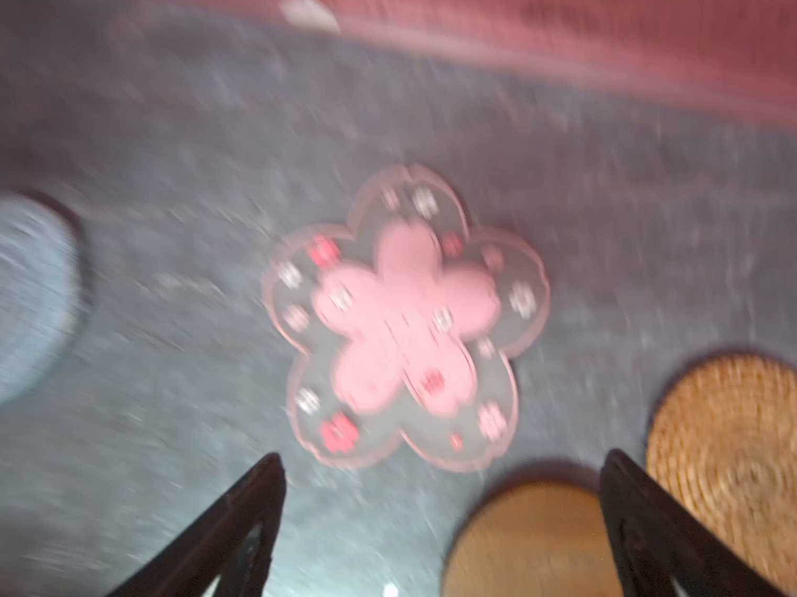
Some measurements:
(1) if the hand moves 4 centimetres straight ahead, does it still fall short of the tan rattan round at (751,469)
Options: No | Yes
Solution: Yes
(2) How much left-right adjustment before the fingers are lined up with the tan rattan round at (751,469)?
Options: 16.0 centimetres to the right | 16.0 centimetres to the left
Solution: 16.0 centimetres to the right
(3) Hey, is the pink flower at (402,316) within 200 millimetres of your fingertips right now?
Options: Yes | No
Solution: Yes
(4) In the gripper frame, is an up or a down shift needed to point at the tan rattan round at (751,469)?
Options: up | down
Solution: down
